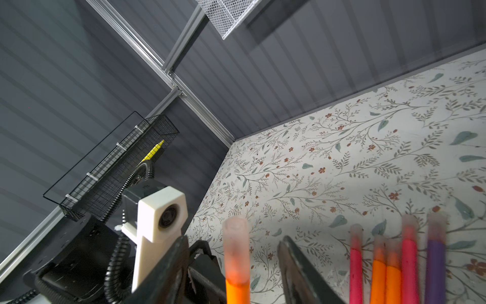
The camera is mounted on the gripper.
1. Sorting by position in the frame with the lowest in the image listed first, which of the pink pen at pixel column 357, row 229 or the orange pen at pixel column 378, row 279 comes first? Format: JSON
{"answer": "the orange pen"}
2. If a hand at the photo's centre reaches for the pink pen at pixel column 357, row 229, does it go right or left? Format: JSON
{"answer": "right"}
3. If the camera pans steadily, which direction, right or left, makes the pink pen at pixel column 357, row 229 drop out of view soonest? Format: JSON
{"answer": "left"}
